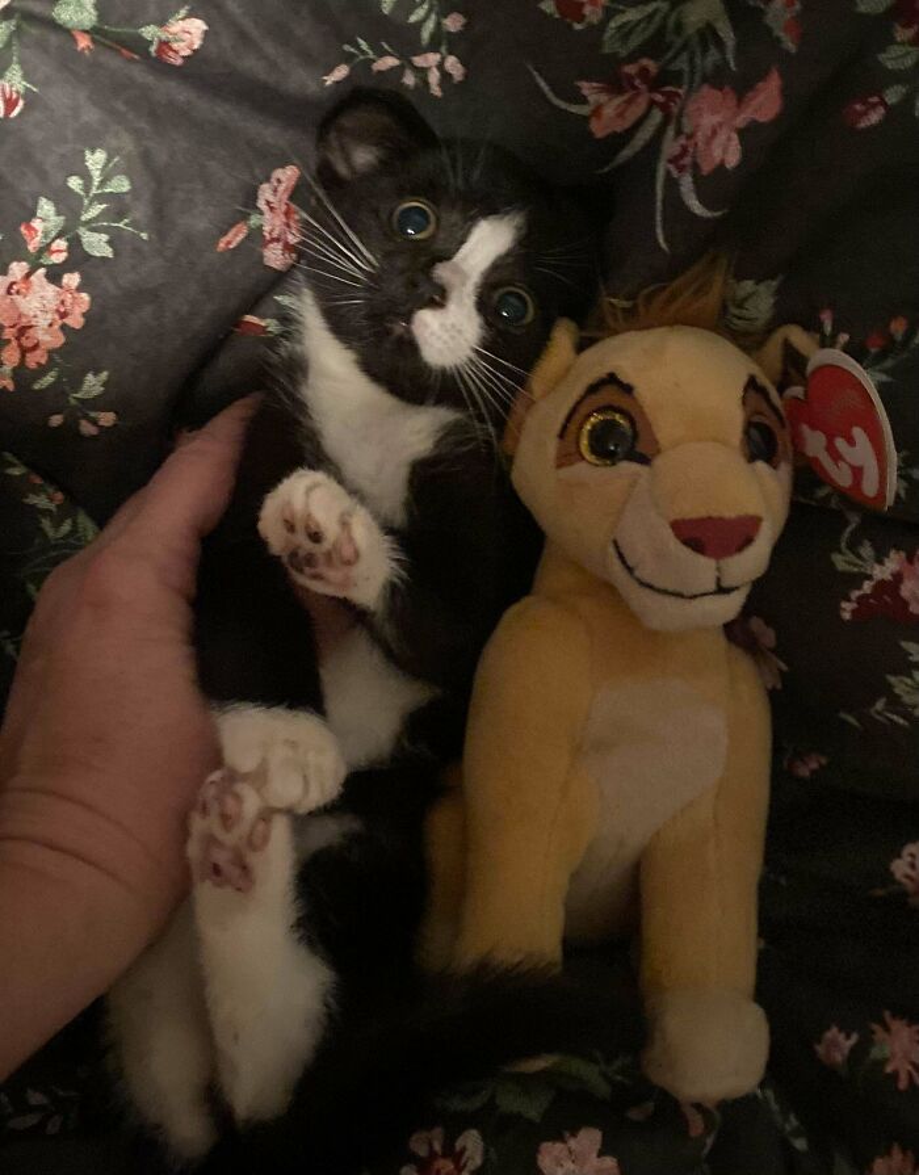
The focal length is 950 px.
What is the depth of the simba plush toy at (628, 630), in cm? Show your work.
Edges: (808, 332), (654, 1080)
True span ≈ 18.5 cm
Apparent span = sqrt((808 - 654)^2 + (1080 - 332)^2) = 764 px
Depth = focal length * true span / apparent span = 950 * 18.5 / 764 = 23.0 cm
